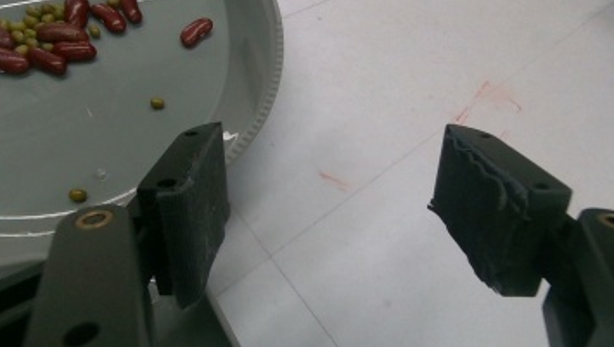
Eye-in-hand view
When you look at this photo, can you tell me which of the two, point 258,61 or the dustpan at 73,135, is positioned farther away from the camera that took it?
Point 258,61.

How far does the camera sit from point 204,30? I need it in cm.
17.3 cm.

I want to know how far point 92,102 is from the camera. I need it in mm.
148 mm.

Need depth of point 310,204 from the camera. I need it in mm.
150 mm.

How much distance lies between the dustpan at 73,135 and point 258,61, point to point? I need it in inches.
3.2 in.

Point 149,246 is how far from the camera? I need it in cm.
7.5 cm.

